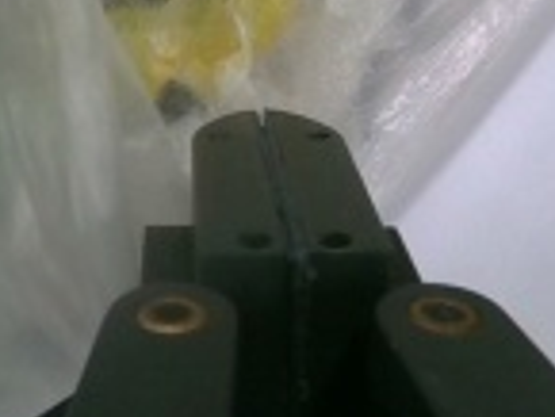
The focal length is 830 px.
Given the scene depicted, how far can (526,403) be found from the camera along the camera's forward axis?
6.3 centimetres

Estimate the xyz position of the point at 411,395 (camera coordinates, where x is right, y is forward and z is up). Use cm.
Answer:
(1.0, 6.6, -1.4)

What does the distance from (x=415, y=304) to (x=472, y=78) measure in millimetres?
104

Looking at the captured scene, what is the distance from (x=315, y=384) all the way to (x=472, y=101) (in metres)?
0.10

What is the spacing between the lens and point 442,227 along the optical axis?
0.17m

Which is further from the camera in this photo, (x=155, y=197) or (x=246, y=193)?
(x=155, y=197)

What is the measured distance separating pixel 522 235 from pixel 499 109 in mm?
26

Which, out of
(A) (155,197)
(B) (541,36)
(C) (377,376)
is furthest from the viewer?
(B) (541,36)

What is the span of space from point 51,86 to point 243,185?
5.6cm

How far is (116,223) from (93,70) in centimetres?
2.7

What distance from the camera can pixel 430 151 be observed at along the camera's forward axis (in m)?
0.16

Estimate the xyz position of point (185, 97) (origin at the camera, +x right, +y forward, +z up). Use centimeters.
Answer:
(-1.5, 13.7, 1.9)

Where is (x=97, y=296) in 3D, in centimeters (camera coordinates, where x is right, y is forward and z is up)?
(-2.7, 12.3, -1.3)

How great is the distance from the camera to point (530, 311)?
0.549 feet

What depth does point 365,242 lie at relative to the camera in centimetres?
8.1

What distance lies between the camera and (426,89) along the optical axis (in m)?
0.17

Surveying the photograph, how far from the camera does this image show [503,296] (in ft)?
0.55

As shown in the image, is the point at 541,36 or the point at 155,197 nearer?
the point at 155,197

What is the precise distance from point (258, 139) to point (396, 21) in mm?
67

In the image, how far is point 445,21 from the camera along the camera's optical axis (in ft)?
0.56

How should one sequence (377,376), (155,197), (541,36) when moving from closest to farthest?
(377,376), (155,197), (541,36)

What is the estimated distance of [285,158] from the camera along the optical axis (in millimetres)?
98

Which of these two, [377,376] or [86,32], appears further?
[86,32]
